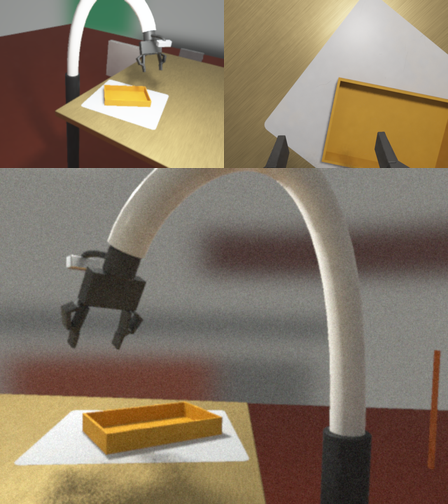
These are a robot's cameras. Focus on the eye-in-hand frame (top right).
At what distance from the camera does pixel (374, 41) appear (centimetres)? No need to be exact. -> 31
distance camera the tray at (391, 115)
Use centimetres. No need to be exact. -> 32
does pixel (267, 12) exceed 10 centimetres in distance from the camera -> yes
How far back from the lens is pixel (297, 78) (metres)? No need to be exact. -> 0.32
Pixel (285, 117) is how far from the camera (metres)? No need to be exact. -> 0.32
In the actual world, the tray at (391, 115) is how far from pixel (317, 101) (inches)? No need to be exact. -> 6
